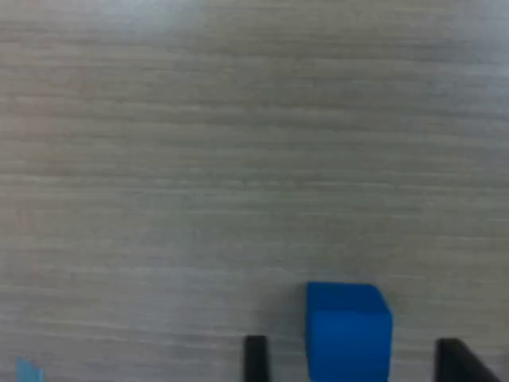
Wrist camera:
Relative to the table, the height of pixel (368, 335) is 1.1 inches.
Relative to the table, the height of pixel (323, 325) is 1.0 inches.
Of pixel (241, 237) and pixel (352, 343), pixel (241, 237) is lower.
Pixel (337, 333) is 1.1 inches above the table.
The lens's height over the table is 6.8 inches.
